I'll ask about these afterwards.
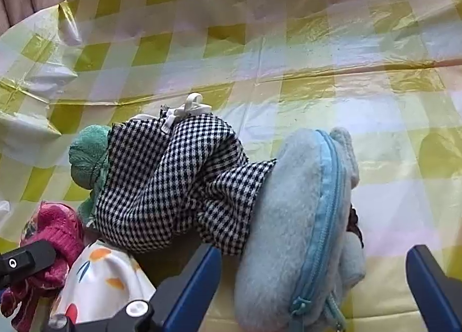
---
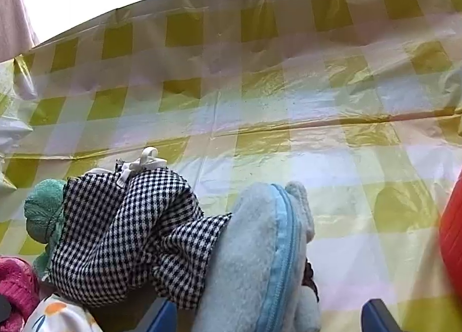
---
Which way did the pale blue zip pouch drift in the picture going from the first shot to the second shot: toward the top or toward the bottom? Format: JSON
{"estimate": "toward the bottom"}
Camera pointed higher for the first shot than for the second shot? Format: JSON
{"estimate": "no"}
